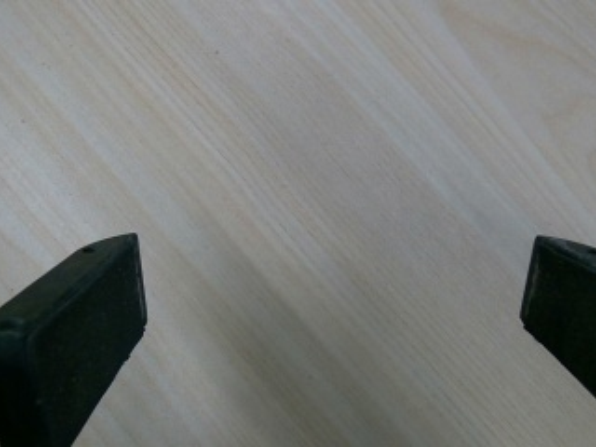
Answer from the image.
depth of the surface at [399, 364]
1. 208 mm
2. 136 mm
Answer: 2
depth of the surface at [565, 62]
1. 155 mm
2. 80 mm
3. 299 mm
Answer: 1
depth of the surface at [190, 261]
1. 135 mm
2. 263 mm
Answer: 1
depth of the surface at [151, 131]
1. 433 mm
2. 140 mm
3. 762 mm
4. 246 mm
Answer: 2
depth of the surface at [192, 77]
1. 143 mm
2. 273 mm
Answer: 1
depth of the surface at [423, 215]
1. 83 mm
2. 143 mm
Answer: 2
